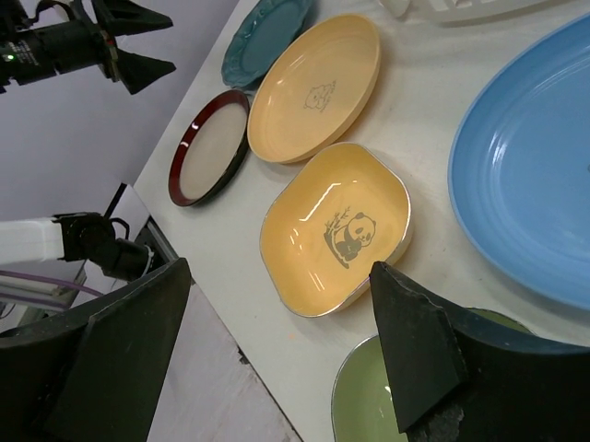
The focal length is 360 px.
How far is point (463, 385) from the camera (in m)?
0.068
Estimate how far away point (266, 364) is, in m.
0.350
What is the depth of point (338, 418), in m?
0.245
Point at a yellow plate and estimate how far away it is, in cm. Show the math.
Position in the image: (316, 89)
Endpoints: (257, 154), (374, 26)
Span in the image = √((374 - 257)² + (154 - 26)²) = 173 px
True span ≈ 19.3 cm
Distance = focal length · true span / span in the image = 360 · 19.3 / 173 = 40.2 cm
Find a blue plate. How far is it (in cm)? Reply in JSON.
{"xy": [267, 31], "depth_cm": 59.5}
